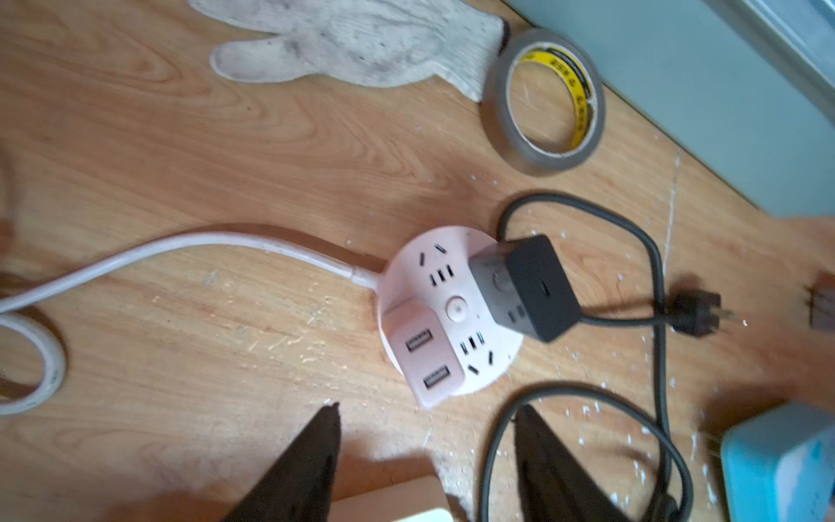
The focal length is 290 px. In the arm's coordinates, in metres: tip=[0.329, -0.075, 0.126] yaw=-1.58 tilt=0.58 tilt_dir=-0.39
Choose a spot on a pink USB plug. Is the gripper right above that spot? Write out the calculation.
Pink USB plug: at (424, 357)
Going straight down, the gripper lands at: (400, 377)
Offset right in the image ≈ 0.011 m
Offset up in the image ≈ 0.008 m
Image right, in the arm's axes = (cos(yaw), sin(yaw)) = (cos(-1.58), sin(-1.58)) = (-0.009, -1.000)
Image up, in the arm's axes = (-sin(yaw), cos(yaw)) = (1.000, -0.009)
Move = offset right × image right + offset up × image up = 0.011 × (-0.009, -1.000) + 0.008 × (1.000, -0.009) = (0.008, -0.011) m
Target = tip + move = (0.329, -0.075) + (0.008, -0.011) = (0.337, -0.086) m
Distance to move = √(0.008² + (-0.011)²) = 0.014 m
Lined up (within 0.02 m)? 0.014 < 0.02, so yes
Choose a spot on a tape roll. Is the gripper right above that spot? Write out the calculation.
Tape roll: at (542, 99)
Going straight down, the gripper lands at: (400, 377)
Offset right in the image ≈ 0.126 m
Offset up in the image ≈ 0.176 m
Image right, in the arm's axes = (cos(yaw), sin(yaw)) = (cos(-1.58), sin(-1.58)) = (-0.009, -1.000)
Image up, in the arm's axes = (-sin(yaw), cos(yaw)) = (1.000, -0.009)
Move = offset right × image right + offset up × image up = 0.126 × (-0.009, -1.000) + 0.176 × (1.000, -0.009) = (0.175, -0.128) m
Target = tip + move = (0.329, -0.075) + (0.175, -0.128) = (0.504, -0.203) m
Distance to move = √(0.175² + (-0.128)²) = 0.217 m
Lined up (within 0.02 m)? 0.217 ≥ 0.02, so no
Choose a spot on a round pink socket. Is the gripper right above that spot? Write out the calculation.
Round pink socket: at (451, 311)
Going straight down, the gripper lands at: (400, 377)
Offset right in the image ≈ 0.040 m
Offset up in the image ≈ 0.022 m
Image right, in the arm's axes = (cos(yaw), sin(yaw)) = (cos(-1.58), sin(-1.58)) = (-0.009, -1.000)
Image up, in the arm's axes = (-sin(yaw), cos(yaw)) = (1.000, -0.009)
Move = offset right × image right + offset up × image up = 0.040 × (-0.009, -1.000) + 0.022 × (1.000, -0.009) = (0.022, -0.040) m
Target = tip + move = (0.329, -0.075) + (0.022, -0.040) = (0.351, -0.115) m
Distance to move = √(0.022² + (-0.040)²) = 0.046 m
Lined up (within 0.02 m)? 0.046 ≥ 0.02, so no
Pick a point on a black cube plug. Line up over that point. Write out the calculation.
Black cube plug: at (524, 289)
Going straight down, the gripper lands at: (400, 377)
Offset right in the image ≈ 0.060 m
Offset up in the image ≈ 0.037 m
Image right, in the arm's axes = (cos(yaw), sin(yaw)) = (cos(-1.58), sin(-1.58)) = (-0.009, -1.000)
Image up, in the arm's axes = (-sin(yaw), cos(yaw)) = (1.000, -0.009)
Move = offset right × image right + offset up × image up = 0.060 × (-0.009, -1.000) + 0.037 × (1.000, -0.009) = (0.036, -0.060) m
Target = tip + move = (0.329, -0.075) + (0.036, -0.060) = (0.365, -0.135) m
Distance to move = √(0.036² + (-0.060)²) = 0.070 m
Lined up before the move (within 0.02 m)? 0.070 ≥ 0.02, so no
